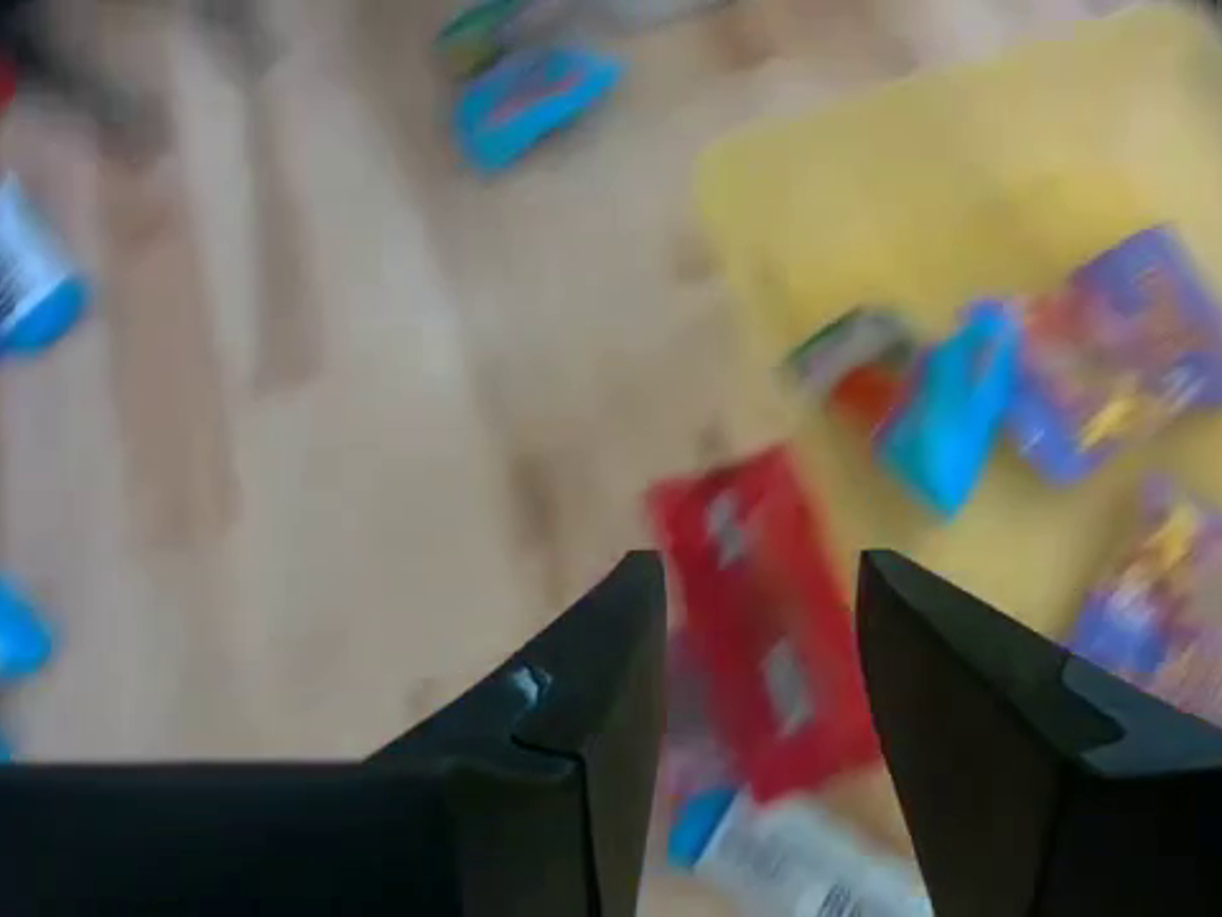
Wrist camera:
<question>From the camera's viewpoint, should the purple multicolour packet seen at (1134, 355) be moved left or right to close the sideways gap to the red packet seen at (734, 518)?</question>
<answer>Left.</answer>
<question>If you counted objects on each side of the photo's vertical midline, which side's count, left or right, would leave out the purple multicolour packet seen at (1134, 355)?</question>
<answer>Left.</answer>
